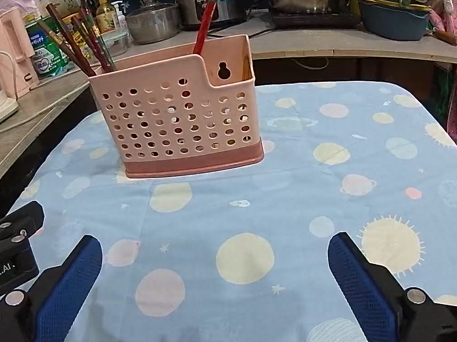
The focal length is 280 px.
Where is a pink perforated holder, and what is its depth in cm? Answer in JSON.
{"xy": [179, 112], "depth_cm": 30.5}
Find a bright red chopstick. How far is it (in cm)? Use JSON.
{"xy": [204, 26], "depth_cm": 28.8}
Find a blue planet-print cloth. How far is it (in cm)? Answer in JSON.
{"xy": [217, 328], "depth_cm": 19.3}
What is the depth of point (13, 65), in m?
0.568
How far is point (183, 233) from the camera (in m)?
0.277
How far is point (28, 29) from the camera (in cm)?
65.9
